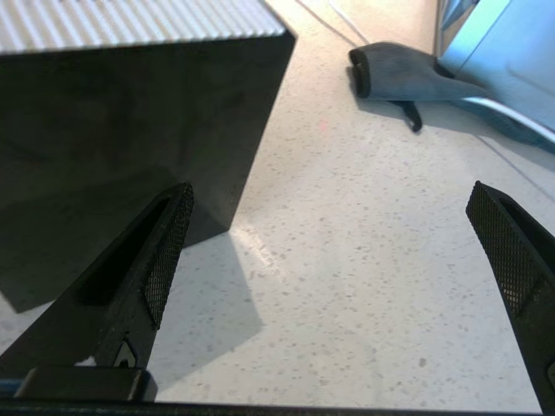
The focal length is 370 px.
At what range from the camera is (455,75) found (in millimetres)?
491

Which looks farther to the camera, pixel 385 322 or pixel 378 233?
pixel 378 233

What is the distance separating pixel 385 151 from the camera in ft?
1.246

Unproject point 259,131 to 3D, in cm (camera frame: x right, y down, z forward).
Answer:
(-0.9, -4.1, 20.1)

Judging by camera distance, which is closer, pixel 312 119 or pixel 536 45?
pixel 312 119

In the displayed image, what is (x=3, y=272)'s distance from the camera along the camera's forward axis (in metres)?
0.179

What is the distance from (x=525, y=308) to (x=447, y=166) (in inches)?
13.33

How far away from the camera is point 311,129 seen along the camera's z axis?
368 millimetres

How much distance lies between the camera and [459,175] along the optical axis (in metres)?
0.395

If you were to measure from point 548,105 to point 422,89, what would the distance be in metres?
0.208

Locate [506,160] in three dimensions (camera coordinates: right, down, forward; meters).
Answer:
(0.285, -0.060, 0.443)

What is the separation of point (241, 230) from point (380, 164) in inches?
6.54

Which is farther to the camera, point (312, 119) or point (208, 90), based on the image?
point (312, 119)

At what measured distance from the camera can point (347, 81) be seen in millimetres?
434

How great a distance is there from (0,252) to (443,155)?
1.296 ft

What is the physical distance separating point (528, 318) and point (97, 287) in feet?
0.344

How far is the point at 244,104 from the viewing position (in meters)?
0.179

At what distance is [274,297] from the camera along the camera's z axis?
0.256 m

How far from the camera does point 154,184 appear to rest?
0.187 m

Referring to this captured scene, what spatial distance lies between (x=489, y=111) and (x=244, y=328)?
430 millimetres

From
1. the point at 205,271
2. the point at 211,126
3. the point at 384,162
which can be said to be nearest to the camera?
the point at 211,126

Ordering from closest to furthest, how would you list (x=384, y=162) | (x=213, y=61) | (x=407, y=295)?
(x=213, y=61) → (x=407, y=295) → (x=384, y=162)

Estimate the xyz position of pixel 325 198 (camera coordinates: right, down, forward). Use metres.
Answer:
(0.042, -0.009, 0.322)
